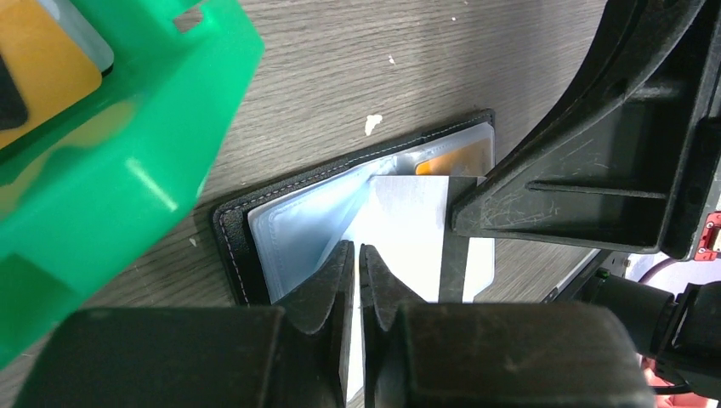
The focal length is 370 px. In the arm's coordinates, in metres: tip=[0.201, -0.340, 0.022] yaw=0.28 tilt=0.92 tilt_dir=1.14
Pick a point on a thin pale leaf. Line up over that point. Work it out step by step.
Thin pale leaf: pixel (355, 212)
Spot straight below the gripper: (339, 244)
Error right in the picture: about 0.004 m
Error up in the picture: about 0.014 m
Picture right, in the arm's axes = (cos(yaw), sin(yaw)) = (cos(0.28), sin(0.28)) = (0.961, 0.276)
Picture up, in the arm's axes = (-sin(yaw), cos(yaw)) = (-0.276, 0.961)
Move = error right * picture right + error up * picture up = 0.004 * (0.961, 0.276) + 0.014 * (-0.276, 0.961) = (0.000, 0.015) m
New position = tip + move = (0.201, -0.340) + (0.000, 0.015) = (0.201, -0.325) m
Distance to move = sqrt(0.000^2 + 0.015^2) = 0.015 m
Lined up already (within 0.02 m)? 0.015 < 0.02, so yes
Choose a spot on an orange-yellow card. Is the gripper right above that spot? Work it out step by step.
Orange-yellow card: pixel (42, 64)
Spot straight below the gripper: (339, 244)
Error right in the picture: about -0.087 m
Error up in the picture: about 0.062 m
Picture right, in the arm's axes = (cos(yaw), sin(yaw)) = (cos(0.28), sin(0.28)) = (0.961, 0.276)
Picture up, in the arm's axes = (-sin(yaw), cos(yaw)) = (-0.276, 0.961)
Move = error right * picture right + error up * picture up = -0.087 * (0.961, 0.276) + 0.062 * (-0.276, 0.961) = (-0.101, 0.036) m
New position = tip + move = (0.201, -0.340) + (-0.101, 0.036) = (0.100, -0.304) m
Distance to move = sqrt((-0.101)^2 + 0.036^2) = 0.107 m
Lined up (within 0.02 m)? 0.107 >= 0.02, so no
